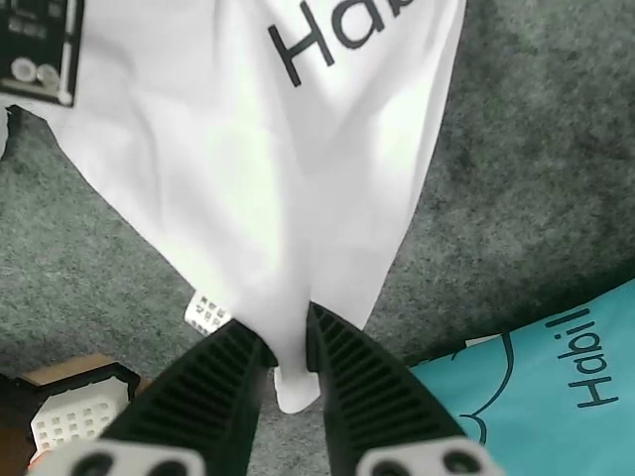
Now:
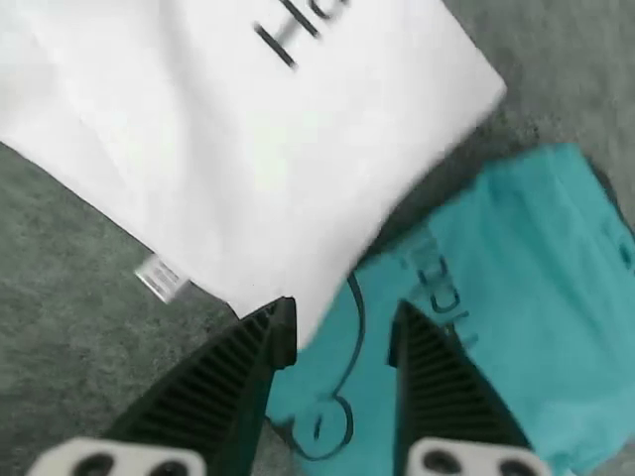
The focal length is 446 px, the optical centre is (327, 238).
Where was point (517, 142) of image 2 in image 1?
out of view
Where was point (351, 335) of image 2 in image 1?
[497, 380]
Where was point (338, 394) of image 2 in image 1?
[477, 415]
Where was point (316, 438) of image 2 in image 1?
hidden
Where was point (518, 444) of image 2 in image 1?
on the gripper
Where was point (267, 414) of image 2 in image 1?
hidden
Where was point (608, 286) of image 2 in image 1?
out of view
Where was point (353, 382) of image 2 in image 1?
[493, 412]
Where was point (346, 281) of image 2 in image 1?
[501, 337]
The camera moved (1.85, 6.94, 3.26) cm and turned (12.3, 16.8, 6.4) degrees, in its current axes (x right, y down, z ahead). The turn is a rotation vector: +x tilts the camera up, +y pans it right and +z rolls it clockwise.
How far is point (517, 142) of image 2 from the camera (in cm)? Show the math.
Match in image 1: out of view, so can't triangulate
Depth ≈ 20.8 cm
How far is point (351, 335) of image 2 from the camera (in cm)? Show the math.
Match in image 1: (497, 380)
Lens distortion: small
Corrected for the turn = (497, 380) rotated by (-12.3, -16.8, -6.4) degrees = (387, 466)
Parallax in y = 466 - 335 = 131 px
Pixels from centre = 466 - 238 = 228 px
Depth = (focal length × move down - pixels from centre × move ahead) / parallax = (446 × 6.94 - 228 × 3.26) / 131 = (3095.24 - 743.28) / 131 = 2351.96 / 131 = 18.0 cm
